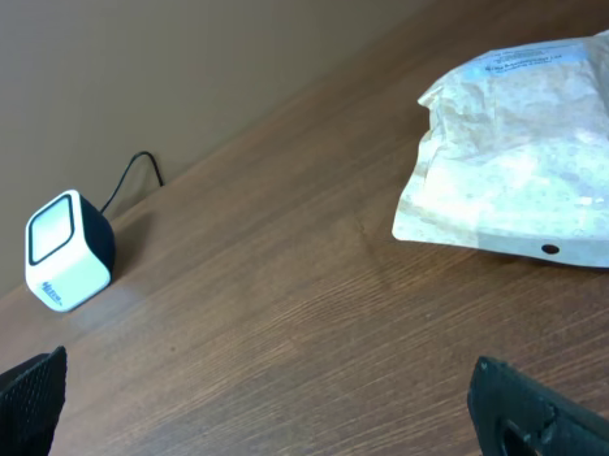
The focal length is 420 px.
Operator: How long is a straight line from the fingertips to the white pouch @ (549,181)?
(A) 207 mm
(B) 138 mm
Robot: (A) 207 mm
